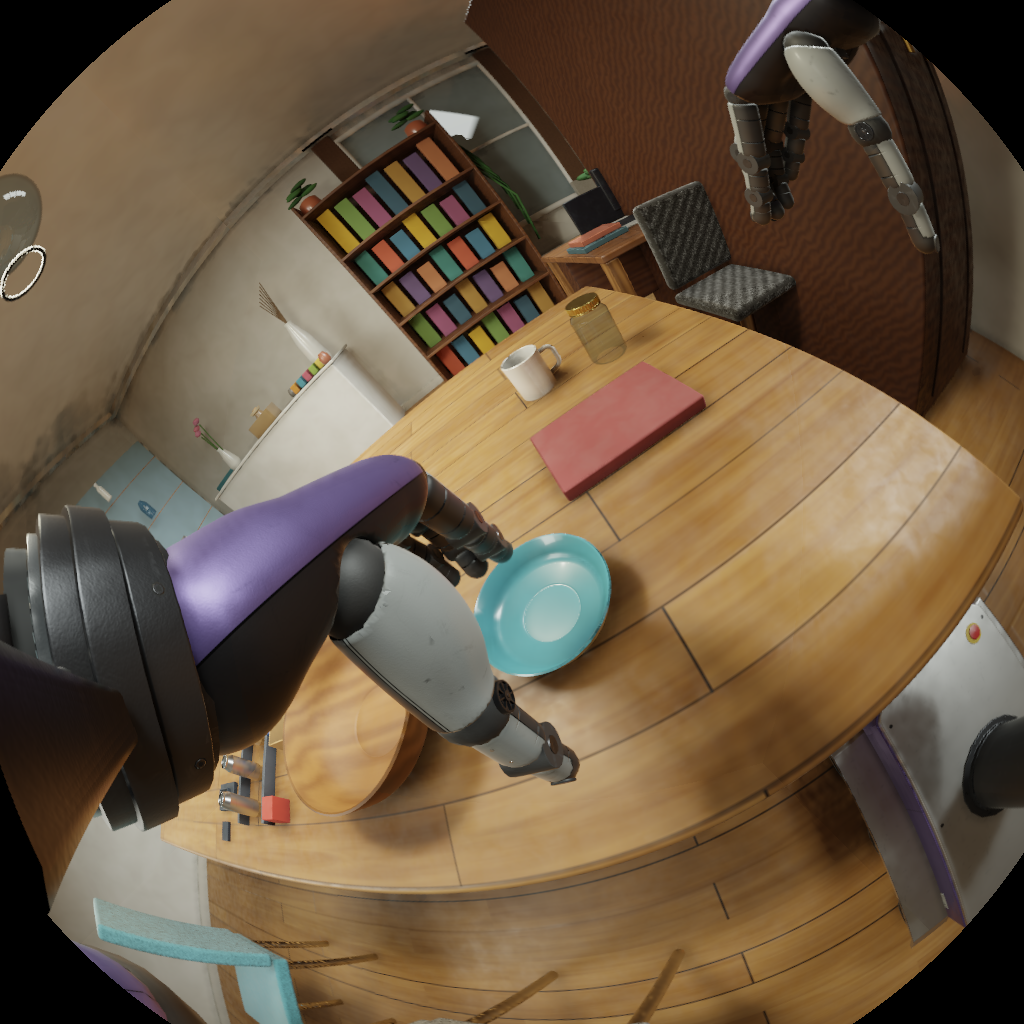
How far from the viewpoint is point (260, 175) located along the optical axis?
6.107ft

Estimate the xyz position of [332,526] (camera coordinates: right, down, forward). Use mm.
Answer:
(-61, 5, 116)

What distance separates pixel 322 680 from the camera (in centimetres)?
53.7

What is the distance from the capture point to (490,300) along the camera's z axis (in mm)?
3060

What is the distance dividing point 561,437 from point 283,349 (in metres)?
4.032

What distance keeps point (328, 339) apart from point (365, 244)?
50.20 inches

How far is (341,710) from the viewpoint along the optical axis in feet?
1.676

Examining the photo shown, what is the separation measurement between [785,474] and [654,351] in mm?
407

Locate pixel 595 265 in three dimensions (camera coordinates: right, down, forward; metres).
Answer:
(0.494, -1.457, 1.820)

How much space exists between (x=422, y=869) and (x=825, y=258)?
1.798 metres

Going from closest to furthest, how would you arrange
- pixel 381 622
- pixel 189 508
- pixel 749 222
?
pixel 381 622
pixel 749 222
pixel 189 508

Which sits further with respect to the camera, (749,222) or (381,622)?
(749,222)

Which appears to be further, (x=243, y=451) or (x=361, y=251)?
(x=243, y=451)

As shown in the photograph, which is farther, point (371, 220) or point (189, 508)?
point (189, 508)

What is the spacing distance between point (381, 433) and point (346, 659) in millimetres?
3100

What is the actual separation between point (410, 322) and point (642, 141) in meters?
2.537

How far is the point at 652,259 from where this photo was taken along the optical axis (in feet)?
5.803

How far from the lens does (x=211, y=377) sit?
10.186 feet

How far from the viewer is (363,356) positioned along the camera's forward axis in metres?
3.567

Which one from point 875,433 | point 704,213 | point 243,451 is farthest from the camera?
point 243,451

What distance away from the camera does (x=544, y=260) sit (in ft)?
6.192

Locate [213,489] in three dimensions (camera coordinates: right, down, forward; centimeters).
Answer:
(-406.3, -30.6, 390.0)

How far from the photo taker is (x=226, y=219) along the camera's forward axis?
205.8 cm
